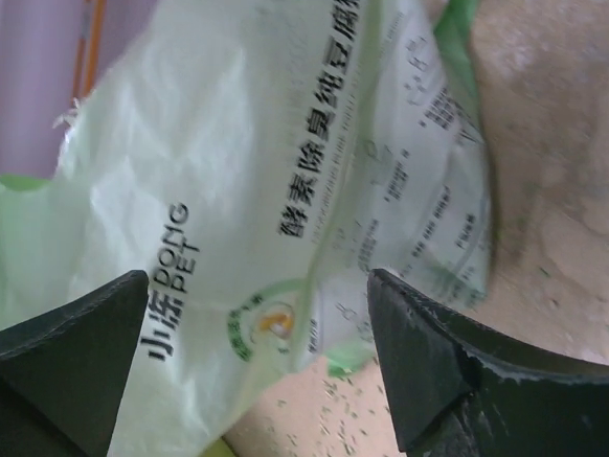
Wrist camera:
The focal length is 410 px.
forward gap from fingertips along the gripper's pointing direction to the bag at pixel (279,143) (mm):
36
